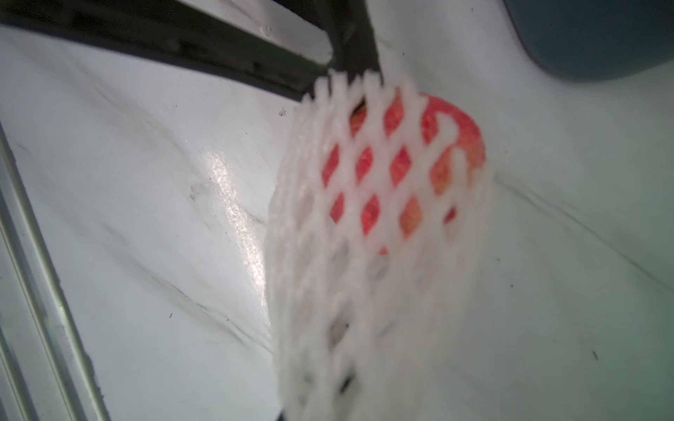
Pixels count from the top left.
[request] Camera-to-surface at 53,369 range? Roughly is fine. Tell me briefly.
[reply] I'd say 6 inches.
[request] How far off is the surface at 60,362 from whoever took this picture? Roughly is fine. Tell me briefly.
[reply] Maybe 6 inches.
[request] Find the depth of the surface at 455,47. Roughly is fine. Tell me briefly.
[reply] The camera is 5 inches from the surface at 455,47.
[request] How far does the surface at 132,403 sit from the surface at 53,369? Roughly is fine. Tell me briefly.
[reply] ~2 inches
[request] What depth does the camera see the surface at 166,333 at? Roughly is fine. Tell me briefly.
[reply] It's roughly 5 inches from the lens.
